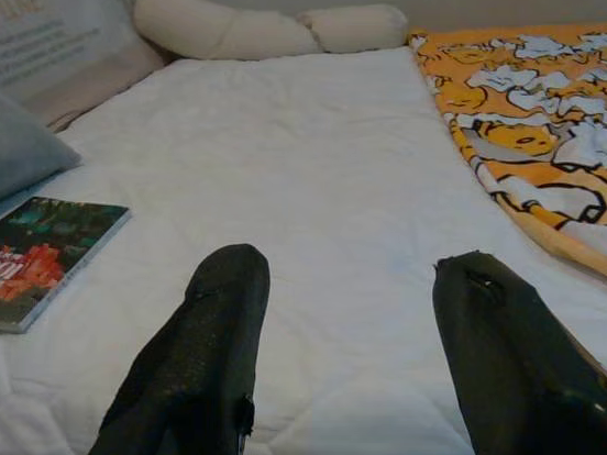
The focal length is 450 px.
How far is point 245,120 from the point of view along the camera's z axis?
2.713 ft

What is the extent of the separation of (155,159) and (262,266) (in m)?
0.66

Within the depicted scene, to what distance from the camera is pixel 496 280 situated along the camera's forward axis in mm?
80

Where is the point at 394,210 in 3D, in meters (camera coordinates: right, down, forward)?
(0.108, -0.019, 0.531)

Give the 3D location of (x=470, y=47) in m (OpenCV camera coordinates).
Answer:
(0.411, -0.443, 1.103)

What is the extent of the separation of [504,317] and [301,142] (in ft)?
2.21

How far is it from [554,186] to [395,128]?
0.29 meters

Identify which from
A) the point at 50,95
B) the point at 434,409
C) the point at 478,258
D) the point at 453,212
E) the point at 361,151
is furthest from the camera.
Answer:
the point at 50,95

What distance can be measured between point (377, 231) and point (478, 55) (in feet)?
2.47

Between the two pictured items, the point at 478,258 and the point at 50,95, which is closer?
the point at 478,258

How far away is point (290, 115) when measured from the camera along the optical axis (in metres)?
0.83

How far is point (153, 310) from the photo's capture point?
1.384 feet

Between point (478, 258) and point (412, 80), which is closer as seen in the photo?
point (478, 258)

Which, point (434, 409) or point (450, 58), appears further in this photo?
point (450, 58)

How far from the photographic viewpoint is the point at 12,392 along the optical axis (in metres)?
0.38

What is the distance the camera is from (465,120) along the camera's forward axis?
72.1 cm

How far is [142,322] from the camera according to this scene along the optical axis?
0.41 metres

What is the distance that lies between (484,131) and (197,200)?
1.438 ft

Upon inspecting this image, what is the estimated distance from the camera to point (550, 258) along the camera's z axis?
0.43 metres

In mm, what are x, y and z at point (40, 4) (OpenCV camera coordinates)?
(-515, -435, 899)

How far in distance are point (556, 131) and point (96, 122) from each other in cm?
80.6

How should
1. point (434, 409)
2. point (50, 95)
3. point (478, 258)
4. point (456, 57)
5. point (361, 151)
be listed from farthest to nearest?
point (456, 57)
point (50, 95)
point (361, 151)
point (434, 409)
point (478, 258)

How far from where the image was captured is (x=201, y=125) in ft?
2.69
